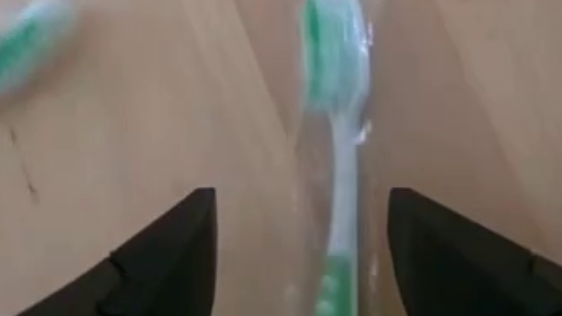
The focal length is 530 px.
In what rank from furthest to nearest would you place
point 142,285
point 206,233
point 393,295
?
point 393,295 → point 206,233 → point 142,285

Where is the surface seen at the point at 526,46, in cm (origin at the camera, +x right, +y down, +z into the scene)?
(6.2, -2.8, 13.4)

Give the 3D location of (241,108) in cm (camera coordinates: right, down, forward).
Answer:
(-1.1, -1.4, 14.4)

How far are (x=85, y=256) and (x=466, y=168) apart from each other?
0.104m

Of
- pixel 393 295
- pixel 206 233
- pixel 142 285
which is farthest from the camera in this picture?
pixel 393 295

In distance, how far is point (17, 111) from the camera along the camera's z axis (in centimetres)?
15.4

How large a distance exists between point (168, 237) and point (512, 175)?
3.56 inches

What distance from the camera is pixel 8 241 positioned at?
15.0cm

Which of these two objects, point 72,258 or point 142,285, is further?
point 72,258

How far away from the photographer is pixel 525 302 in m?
0.065

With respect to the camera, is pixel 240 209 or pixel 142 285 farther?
pixel 240 209

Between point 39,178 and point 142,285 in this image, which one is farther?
point 39,178

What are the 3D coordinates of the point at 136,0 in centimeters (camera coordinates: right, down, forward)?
(-4.3, -4.6, 15.1)

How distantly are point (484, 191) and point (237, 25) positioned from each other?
78 millimetres

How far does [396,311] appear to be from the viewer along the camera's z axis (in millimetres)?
133

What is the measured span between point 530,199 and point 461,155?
0.019 metres

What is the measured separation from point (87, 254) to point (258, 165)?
0.178 feet

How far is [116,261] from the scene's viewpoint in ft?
0.235

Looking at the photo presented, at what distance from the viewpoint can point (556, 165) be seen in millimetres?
131

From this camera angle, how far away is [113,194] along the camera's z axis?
0.482 ft

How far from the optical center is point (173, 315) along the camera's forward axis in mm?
69

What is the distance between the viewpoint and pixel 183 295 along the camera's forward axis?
0.245ft

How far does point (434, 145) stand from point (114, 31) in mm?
95
